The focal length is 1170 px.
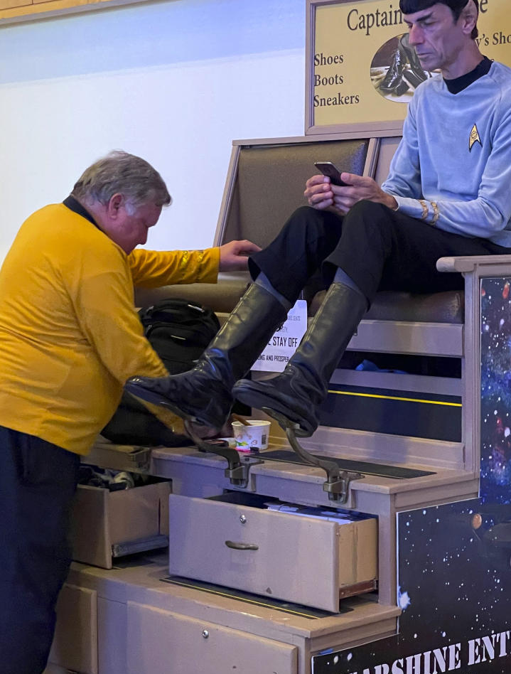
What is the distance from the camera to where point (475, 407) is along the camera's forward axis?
250 cm

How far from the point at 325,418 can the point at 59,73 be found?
209 centimetres

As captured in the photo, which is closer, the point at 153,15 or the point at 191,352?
the point at 191,352

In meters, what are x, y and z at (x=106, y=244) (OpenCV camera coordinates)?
(-0.32, -0.19, 2.50)

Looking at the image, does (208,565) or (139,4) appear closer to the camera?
(208,565)

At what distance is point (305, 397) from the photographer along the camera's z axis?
235cm

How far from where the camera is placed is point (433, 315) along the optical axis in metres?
2.55

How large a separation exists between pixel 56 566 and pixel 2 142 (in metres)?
2.44

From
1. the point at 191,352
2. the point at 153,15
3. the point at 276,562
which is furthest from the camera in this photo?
the point at 153,15

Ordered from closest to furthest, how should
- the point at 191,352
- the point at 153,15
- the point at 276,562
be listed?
the point at 276,562 < the point at 191,352 < the point at 153,15

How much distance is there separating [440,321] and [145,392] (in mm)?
657

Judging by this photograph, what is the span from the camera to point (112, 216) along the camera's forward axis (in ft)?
8.37

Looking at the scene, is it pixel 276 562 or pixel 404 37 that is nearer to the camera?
pixel 276 562

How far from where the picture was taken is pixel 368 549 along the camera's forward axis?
236 centimetres

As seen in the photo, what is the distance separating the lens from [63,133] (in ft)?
14.2

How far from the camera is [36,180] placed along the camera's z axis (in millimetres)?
4437

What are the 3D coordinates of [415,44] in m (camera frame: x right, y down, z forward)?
(0.38, -0.69, 2.78)

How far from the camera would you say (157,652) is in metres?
2.47

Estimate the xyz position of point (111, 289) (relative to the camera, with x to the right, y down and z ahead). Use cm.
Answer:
(-30, -10, 246)

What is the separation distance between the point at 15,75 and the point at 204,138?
39.5 inches

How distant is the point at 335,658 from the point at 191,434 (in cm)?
60

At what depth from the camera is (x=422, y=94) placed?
291 centimetres

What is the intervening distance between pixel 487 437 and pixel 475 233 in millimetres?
470
